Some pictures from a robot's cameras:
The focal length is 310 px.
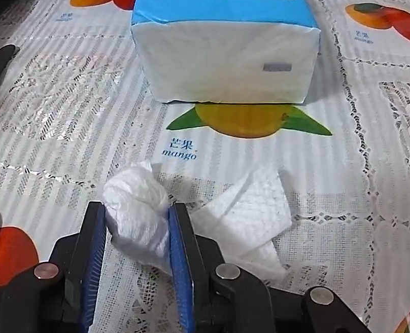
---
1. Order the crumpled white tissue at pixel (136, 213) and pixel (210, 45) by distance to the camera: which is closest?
crumpled white tissue at pixel (136, 213)
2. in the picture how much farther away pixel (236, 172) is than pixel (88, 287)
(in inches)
3.0
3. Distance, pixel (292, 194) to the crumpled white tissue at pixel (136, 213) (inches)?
2.9
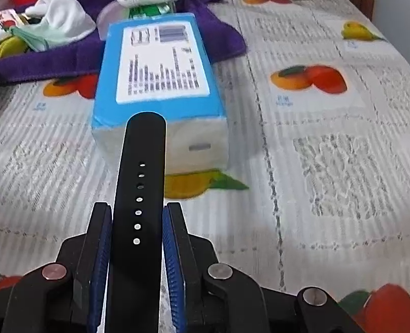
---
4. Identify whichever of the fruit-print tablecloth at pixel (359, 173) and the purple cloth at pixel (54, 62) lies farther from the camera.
purple cloth
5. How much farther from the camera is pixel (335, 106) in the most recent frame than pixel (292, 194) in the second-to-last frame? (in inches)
5.4
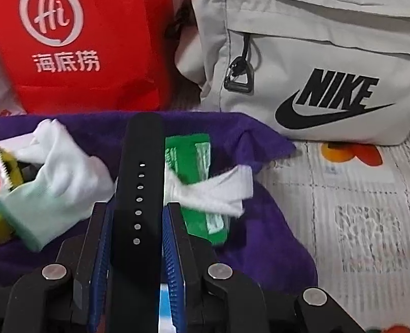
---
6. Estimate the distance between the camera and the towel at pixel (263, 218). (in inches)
10.1
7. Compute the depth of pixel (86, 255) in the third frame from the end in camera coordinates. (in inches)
3.1
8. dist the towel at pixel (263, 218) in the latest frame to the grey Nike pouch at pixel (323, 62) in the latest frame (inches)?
6.7
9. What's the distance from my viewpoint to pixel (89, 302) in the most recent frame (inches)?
2.8
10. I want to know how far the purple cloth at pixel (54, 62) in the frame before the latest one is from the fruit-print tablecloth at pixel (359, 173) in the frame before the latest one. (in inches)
12.7
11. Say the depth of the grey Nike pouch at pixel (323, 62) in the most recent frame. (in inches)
11.6
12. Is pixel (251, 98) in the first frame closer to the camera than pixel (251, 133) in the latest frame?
Yes
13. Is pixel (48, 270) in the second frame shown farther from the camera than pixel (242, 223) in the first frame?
No
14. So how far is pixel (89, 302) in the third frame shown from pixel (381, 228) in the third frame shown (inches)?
11.8
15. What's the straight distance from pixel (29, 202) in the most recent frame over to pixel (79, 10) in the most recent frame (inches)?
8.3
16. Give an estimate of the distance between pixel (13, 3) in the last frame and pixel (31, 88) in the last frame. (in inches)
5.1
